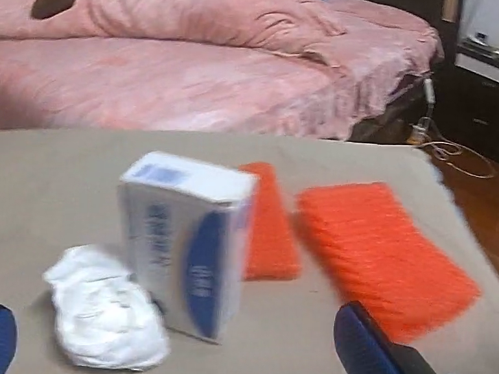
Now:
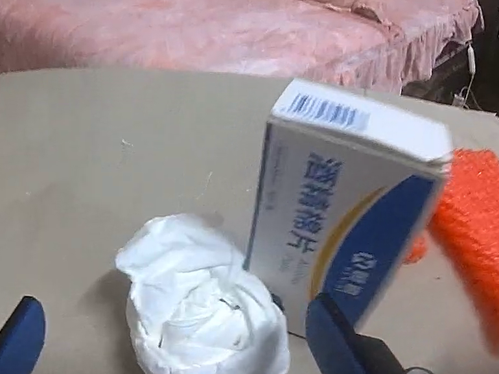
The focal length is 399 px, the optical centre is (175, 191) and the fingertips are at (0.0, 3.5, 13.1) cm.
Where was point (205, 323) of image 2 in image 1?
[100, 315]
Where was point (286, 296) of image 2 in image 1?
[161, 299]
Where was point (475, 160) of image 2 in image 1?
[364, 191]
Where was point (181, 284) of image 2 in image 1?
[86, 290]
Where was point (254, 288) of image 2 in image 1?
[137, 292]
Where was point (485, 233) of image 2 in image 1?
[358, 252]
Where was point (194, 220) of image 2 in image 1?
[97, 248]
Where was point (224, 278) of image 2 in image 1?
[115, 286]
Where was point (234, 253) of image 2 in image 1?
[122, 269]
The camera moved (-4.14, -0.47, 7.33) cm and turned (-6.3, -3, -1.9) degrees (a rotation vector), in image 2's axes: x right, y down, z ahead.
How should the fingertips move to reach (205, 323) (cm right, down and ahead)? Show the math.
In image 1: (100, 315)
Lens distortion: too large to triangulate
Depth by eye: about 13.7 cm
Right of the camera: about 1.1 cm
Down from the camera: about 4.7 cm
From the fingertips = (right, down, depth) - fingertips = (1.1, 4.7, 13.7) - (0.0, 3.5, 13.1) = (1.1, 1.2, 0.6) cm
Would closing now pinch that exact spot? maybe
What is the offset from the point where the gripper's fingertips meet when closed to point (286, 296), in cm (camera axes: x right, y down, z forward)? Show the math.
In image 1: (161, 299)
Lens distortion: small
With the camera's turn undone = (161, 299) rotated by (6.3, 3, 1.9) degrees = (179, 253)
Disparity in x = 179 - 286 = -107 px
Pixels from centre = 179 - 175 = 4 px
Depth = (focal length * move right - pixels from centre * move ahead) / disparity = (399 * (-4.14) - 4 * 7.33) / (-107) = (-1651.86 - 29.32) / (-107) = -1681.18 / (-107) = 15.7 cm
Right of the camera: about 4.6 cm
Down from the camera: about 4.3 cm
From the fingertips = (right, down, depth) - fingertips = (4.6, 4.3, 15.7) - (0.0, 3.5, 13.1) = (4.6, 0.8, 2.6) cm
Would closing now pinch that exact spot? no
